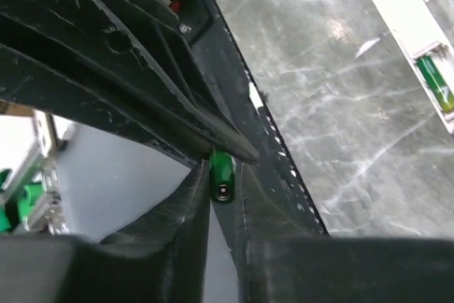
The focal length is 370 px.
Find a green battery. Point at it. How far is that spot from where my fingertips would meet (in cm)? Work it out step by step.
Where the fingertips would meet: at (223, 171), depth ≈ 14.9 cm
Green battery: at (446, 99), depth ≈ 25.1 cm
Forward = object depth - fingertip depth = 25.1 - 14.9 = 10.2 cm
Right of the fingertips ≈ 15.0 cm
Down from the fingertips ≈ -3.6 cm
Total distance = sqrt(forward^2 + right^2 + down^2) = sqrt(10.2^2 + 15.0^2 + (-3.6)^2) = 18.5 cm
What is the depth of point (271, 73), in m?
0.385
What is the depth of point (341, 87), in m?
0.330
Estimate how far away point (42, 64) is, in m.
0.123
